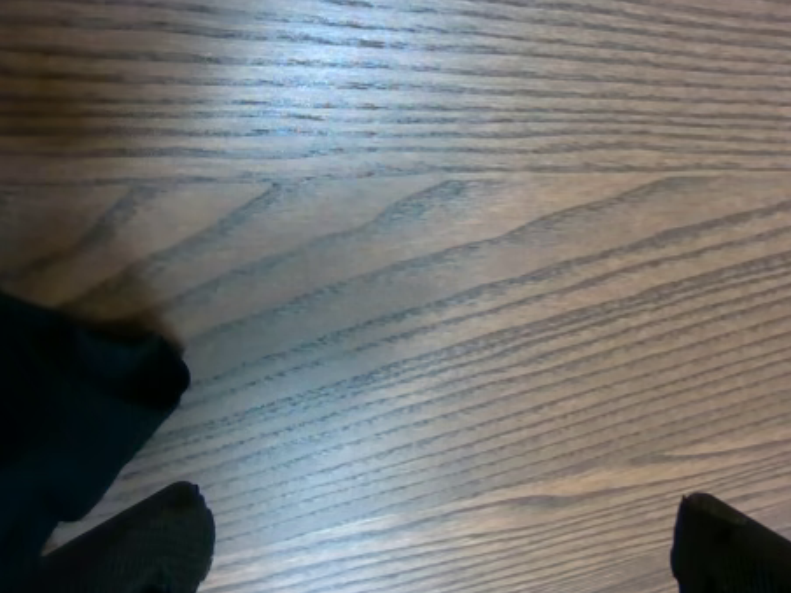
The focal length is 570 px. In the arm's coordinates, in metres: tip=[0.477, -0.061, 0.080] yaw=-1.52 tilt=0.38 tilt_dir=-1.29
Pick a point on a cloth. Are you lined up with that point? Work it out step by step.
Cloth: pixel (27, 399)
Going straight down, the gripper lands at: (335, 325)
Error right in the image ≈ -0.079 m
Error up in the image ≈ -0.006 m
Image right, in the arm's axes = (cos(yaw), sin(yaw)) = (cos(-1.52), sin(-1.52)) = (0.051, -0.999)
Image up, in the arm's axes = (-sin(yaw), cos(yaw)) = (0.999, 0.051)
Move = error right · image right + error up · image up = -0.079 · (0.051, -0.999) + (-0.006) · (0.999, 0.051) = (-0.010, 0.079) m
New position = tip + move = (0.477, -0.061) + (-0.010, 0.079) = (0.467, 0.018) m
Distance to move = √((-0.010)² + 0.079²) = 0.080 m
Lined up (within 0.02 m)? 0.080 ≥ 0.02, so no
